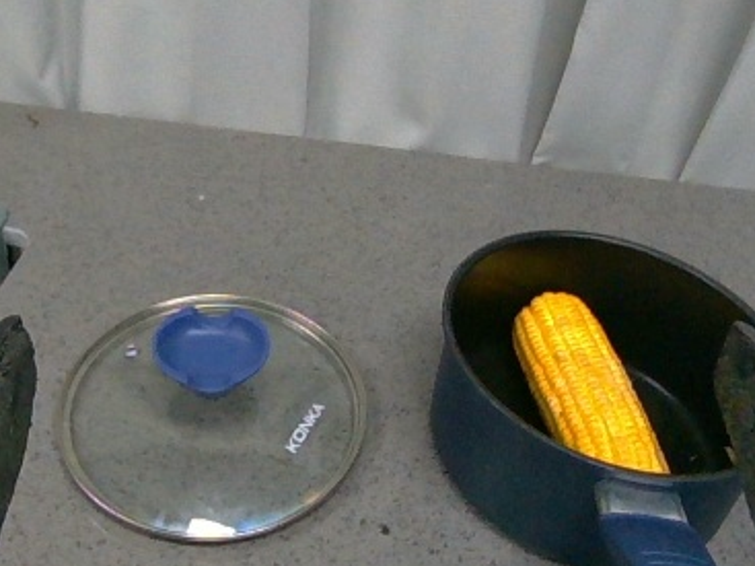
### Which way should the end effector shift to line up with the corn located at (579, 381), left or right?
right

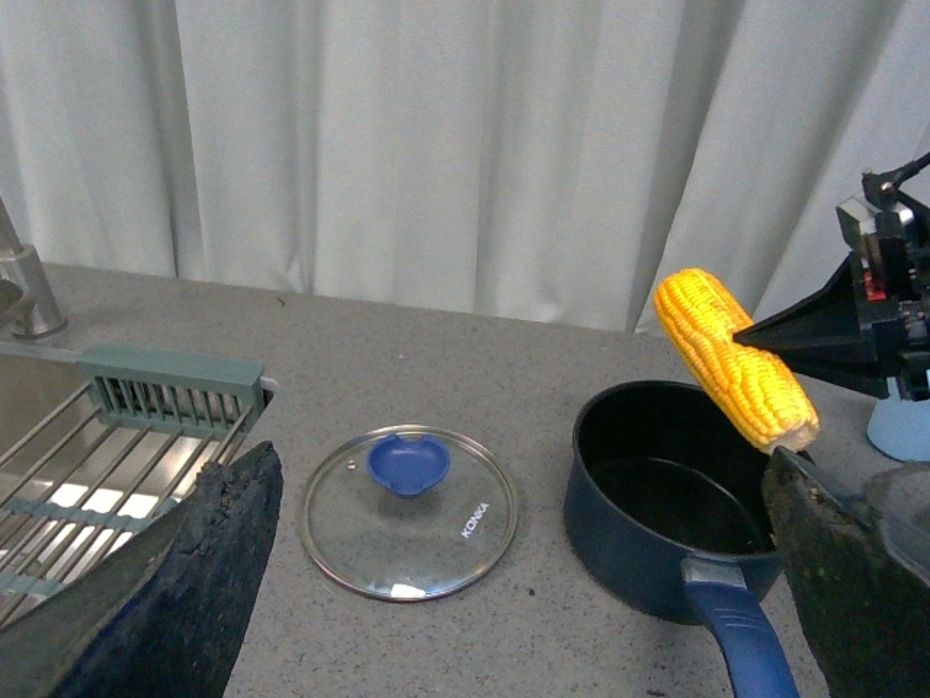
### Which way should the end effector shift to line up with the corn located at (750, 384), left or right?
right

